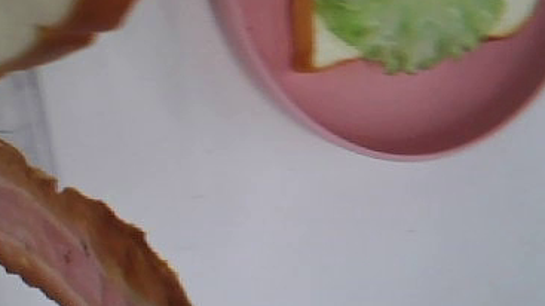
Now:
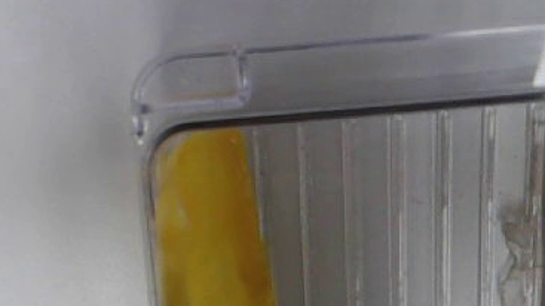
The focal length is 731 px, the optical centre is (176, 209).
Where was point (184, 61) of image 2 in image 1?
out of view
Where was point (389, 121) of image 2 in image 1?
out of view
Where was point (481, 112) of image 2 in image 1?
out of view
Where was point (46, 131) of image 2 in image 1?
out of view
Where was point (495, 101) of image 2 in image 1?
out of view
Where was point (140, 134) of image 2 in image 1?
out of view
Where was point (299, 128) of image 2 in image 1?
out of view
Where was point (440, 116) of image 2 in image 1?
out of view
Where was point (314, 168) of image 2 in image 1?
out of view
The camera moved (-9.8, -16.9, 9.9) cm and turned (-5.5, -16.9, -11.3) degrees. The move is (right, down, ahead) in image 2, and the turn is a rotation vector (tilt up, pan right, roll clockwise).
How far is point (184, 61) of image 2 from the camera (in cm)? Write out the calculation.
Same point in image 1: out of view, so can't triangulate
Depth by eye ≈ 17.7 cm
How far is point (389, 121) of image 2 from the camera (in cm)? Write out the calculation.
Same point in image 1: out of view, so can't triangulate
Depth by eye ≈ 18.2 cm
